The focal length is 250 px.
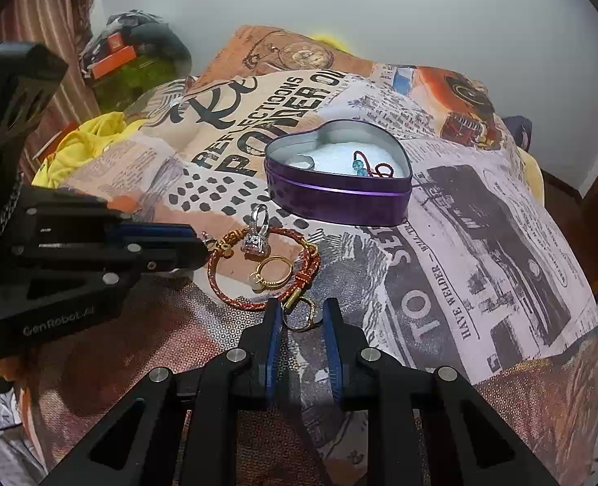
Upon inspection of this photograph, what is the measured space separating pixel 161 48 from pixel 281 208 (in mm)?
1706

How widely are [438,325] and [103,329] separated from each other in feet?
0.569

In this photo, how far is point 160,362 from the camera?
3.90 inches

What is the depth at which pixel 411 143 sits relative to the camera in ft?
0.726

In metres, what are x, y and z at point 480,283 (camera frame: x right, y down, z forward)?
(0.103, 0.023, 0.115)

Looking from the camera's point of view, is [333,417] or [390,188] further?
[390,188]

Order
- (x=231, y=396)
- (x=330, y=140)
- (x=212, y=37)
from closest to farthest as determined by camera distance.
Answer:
(x=231, y=396), (x=330, y=140), (x=212, y=37)

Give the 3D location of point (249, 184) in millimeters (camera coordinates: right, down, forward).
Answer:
(-39, -45, 191)

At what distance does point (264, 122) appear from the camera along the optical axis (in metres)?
0.241

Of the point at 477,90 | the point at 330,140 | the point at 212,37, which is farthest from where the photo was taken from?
the point at 212,37

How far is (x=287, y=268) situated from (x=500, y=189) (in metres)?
0.207

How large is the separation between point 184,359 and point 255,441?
2.00 inches

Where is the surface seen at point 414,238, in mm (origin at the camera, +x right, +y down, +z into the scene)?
(70, -3, 143)

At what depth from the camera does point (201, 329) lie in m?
0.115

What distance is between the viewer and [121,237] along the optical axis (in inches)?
4.32

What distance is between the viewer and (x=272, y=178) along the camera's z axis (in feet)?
0.535

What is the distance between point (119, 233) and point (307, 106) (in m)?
0.240

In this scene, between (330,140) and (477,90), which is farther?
(477,90)

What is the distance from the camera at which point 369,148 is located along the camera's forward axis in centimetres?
18.5

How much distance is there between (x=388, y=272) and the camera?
12.8cm

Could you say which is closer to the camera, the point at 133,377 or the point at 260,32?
the point at 133,377

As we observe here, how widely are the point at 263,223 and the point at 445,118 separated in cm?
30.8

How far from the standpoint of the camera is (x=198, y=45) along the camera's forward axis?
115.1cm
